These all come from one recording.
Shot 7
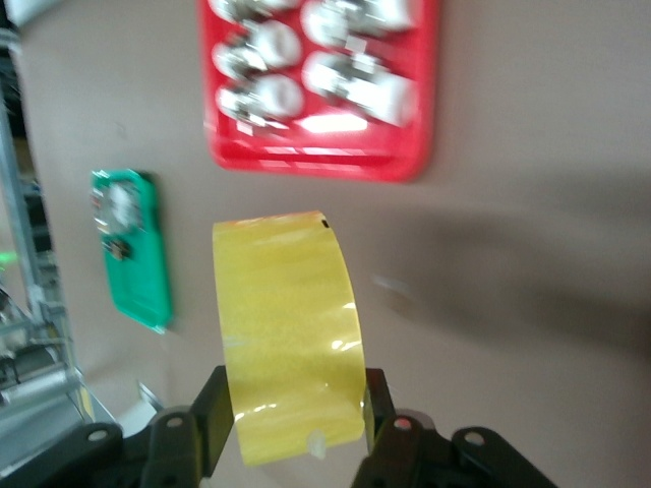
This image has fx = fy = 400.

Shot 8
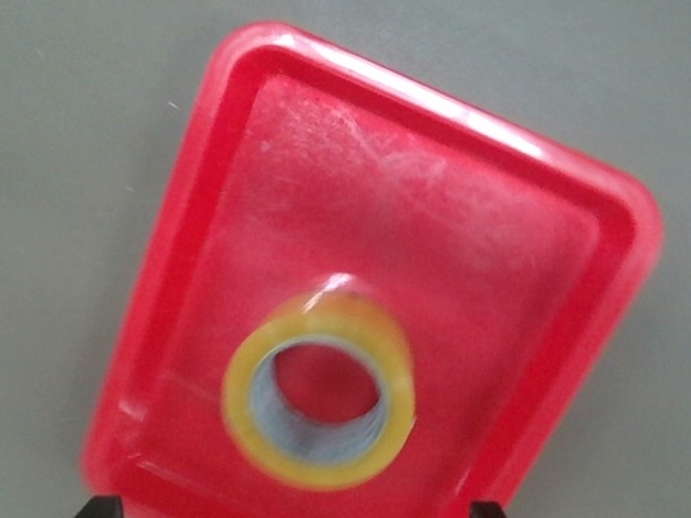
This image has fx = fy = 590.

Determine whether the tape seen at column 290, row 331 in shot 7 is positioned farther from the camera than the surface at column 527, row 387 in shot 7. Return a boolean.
False
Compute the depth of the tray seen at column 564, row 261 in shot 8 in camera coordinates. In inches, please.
The camera is 13.7 in from the tray seen at column 564, row 261 in shot 8.
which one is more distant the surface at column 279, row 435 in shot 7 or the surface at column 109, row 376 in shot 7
That's the surface at column 109, row 376 in shot 7.
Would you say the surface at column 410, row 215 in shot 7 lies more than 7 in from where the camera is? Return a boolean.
True
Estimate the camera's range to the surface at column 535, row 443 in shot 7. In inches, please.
Around 14.0 in.
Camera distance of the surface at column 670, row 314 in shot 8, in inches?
The surface at column 670, row 314 in shot 8 sits about 13.7 in away.
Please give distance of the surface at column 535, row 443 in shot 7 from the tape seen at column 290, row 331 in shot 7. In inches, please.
Around 13.2 in.
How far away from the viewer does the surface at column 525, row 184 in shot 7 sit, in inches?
12.5 in from the camera.
